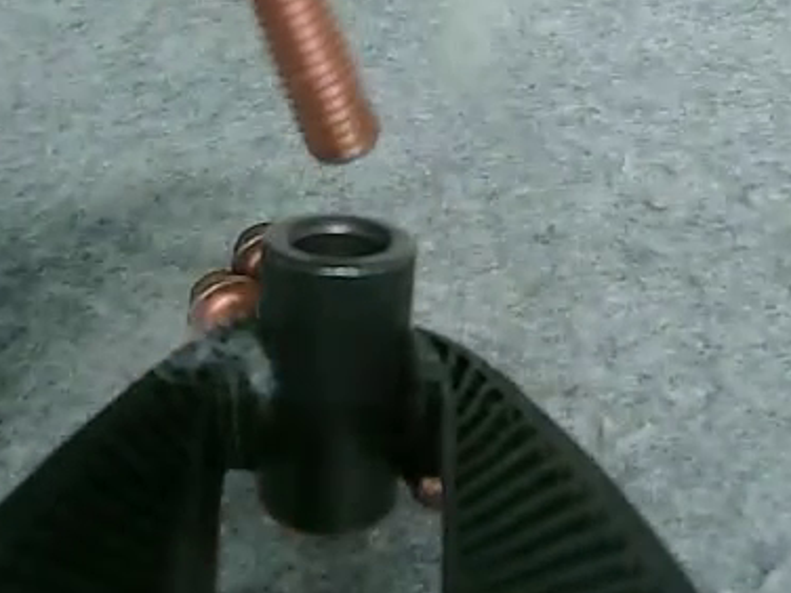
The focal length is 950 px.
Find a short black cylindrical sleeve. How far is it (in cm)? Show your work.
Pixel: (337, 343)
Opposite edges: (332, 533), (337, 215)
Size in the image = √((337 − 332)² + (533 − 215)²) = 318 px
Real size ≈ 3.8 cm
Distance from the camera = focal length × real size ÷ size in the image = 950 × 3.8 ÷ 318 = 11.4 cm
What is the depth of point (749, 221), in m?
0.26
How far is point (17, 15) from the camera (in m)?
0.41
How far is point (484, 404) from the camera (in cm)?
10.8
